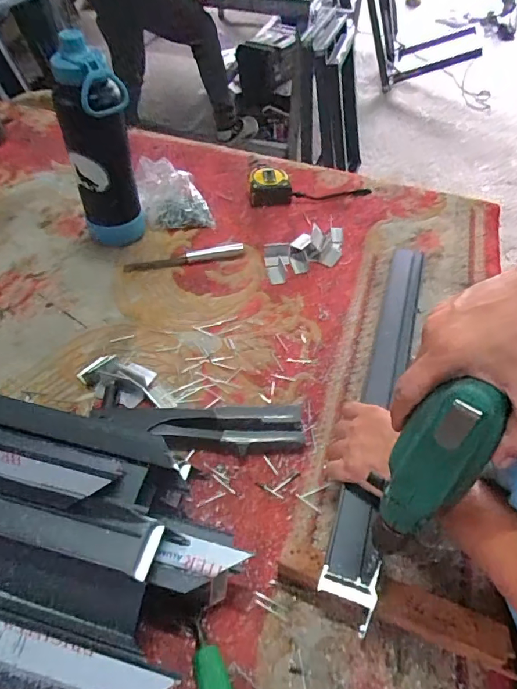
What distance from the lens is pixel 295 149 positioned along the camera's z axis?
252.4 cm

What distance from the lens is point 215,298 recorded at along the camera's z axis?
28.16 inches

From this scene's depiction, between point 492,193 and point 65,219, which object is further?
point 492,193

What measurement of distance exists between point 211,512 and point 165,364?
0.707 ft

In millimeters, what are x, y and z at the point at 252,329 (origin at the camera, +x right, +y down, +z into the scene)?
(-8, -22, 673)

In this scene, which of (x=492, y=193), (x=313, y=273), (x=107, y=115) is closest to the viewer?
(x=107, y=115)

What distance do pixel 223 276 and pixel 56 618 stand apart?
0.505 metres

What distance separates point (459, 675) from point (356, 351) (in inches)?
14.80

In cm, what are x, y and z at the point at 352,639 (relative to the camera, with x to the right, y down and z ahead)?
(8.8, 27.6, 43.3)

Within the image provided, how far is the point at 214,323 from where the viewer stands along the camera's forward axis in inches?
27.00

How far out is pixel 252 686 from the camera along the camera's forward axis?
0.408 m

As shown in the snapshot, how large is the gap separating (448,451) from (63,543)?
0.319 metres

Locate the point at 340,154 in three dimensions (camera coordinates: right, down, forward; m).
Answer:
(0.456, -1.055, 2.570)

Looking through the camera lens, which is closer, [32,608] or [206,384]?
[32,608]

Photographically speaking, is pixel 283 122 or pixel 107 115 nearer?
pixel 107 115

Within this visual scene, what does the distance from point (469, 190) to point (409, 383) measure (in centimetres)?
254.8

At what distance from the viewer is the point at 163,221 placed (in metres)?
0.824

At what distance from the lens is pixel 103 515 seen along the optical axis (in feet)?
1.346

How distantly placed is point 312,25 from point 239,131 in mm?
584

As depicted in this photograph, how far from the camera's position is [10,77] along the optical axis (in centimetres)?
226.2

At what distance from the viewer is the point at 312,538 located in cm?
49.9

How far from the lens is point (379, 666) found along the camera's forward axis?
0.423m

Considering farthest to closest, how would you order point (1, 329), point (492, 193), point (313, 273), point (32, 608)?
point (492, 193) > point (313, 273) > point (1, 329) > point (32, 608)
